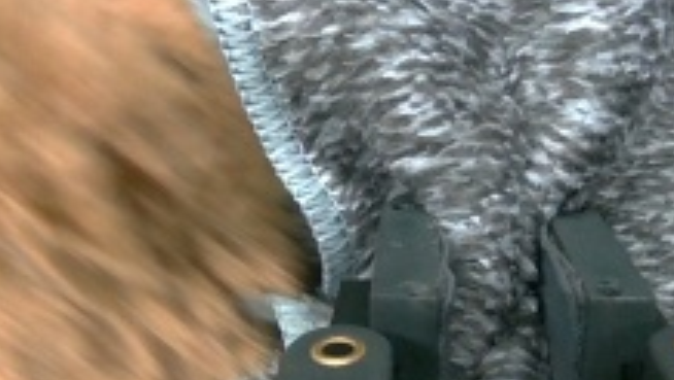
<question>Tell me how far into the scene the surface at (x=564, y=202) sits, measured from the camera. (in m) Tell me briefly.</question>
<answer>Approximately 0.09 m.</answer>
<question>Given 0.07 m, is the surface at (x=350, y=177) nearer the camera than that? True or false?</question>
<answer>false</answer>
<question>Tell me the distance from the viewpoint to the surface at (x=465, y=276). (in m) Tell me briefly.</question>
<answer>Maybe 0.09 m.</answer>
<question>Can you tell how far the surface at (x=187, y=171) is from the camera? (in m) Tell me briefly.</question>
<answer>Depth: 0.12 m.</answer>
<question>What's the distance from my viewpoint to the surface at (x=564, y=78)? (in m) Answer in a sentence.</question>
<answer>That's 0.10 m.</answer>
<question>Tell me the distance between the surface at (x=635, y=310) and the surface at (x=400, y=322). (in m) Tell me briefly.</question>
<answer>approx 0.03 m</answer>
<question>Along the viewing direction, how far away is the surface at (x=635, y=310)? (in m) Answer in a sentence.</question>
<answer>It's 0.07 m away.</answer>
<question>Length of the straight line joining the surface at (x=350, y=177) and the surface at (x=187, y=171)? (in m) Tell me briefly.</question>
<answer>Looks like 0.04 m.</answer>
